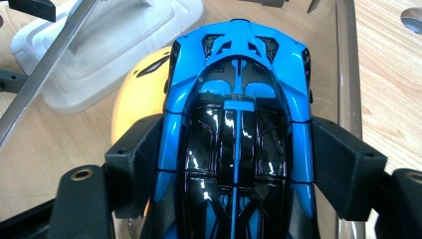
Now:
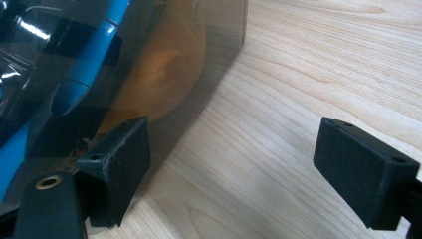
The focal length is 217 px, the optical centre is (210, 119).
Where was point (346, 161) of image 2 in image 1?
on the gripper
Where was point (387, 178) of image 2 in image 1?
on the gripper
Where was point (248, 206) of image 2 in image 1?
out of view
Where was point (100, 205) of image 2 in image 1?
on the gripper
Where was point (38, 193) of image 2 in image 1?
on the gripper
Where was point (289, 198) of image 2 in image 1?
out of view
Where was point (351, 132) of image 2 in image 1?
on the gripper
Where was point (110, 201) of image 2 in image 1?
on the gripper
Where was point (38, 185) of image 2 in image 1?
on the gripper
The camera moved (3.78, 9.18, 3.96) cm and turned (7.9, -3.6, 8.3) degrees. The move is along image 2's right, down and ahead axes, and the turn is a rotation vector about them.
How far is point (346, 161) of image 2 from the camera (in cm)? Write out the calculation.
Match in image 1: it moves with the camera, so can't triangulate
Depth by eye ≈ 7.9 cm
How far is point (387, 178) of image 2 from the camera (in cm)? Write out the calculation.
Match in image 1: it moves with the camera, so can't triangulate
Depth by eye ≈ 6.3 cm
